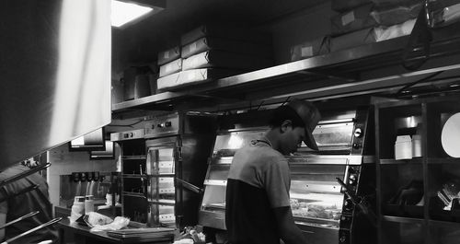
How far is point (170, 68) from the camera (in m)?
4.490
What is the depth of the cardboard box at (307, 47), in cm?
328.5
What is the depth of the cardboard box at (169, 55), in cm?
458.2
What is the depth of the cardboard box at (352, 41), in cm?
294.8
